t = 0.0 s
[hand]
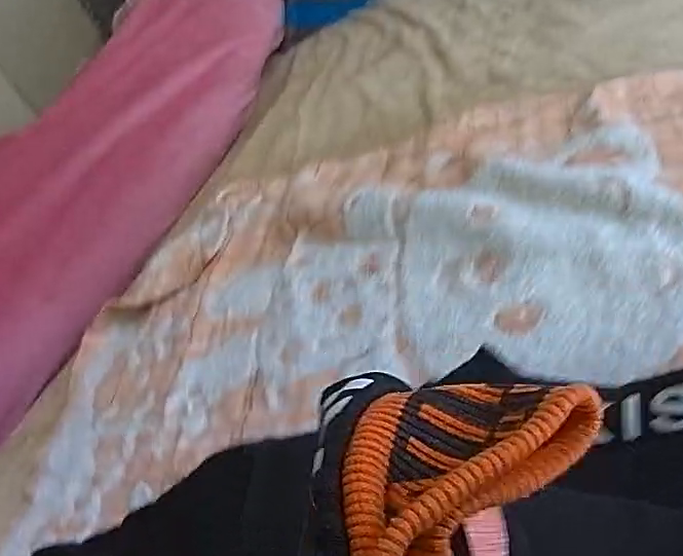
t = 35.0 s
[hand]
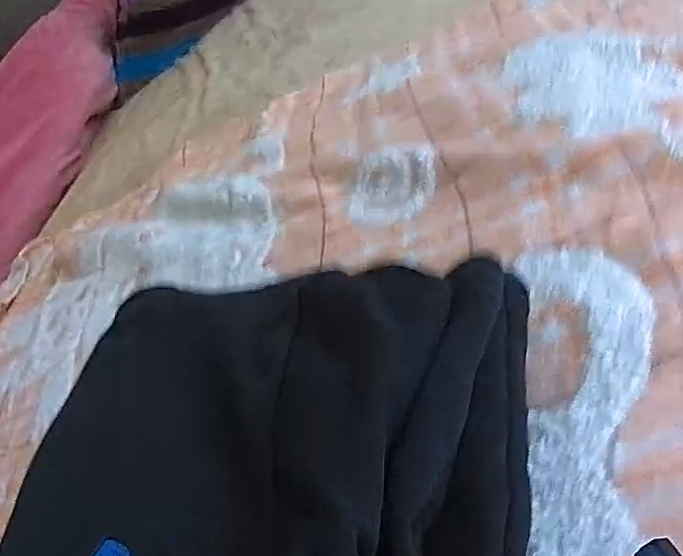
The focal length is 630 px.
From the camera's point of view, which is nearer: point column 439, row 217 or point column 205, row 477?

point column 205, row 477

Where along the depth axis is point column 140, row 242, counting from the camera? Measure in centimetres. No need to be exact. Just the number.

48

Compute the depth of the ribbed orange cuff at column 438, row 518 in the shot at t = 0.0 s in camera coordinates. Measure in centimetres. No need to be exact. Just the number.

10

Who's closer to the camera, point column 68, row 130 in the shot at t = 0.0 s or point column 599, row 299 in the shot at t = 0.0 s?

point column 599, row 299 in the shot at t = 0.0 s

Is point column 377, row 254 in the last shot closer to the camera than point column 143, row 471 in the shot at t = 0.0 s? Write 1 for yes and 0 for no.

1

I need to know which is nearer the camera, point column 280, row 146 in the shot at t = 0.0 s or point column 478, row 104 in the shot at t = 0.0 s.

point column 478, row 104 in the shot at t = 0.0 s

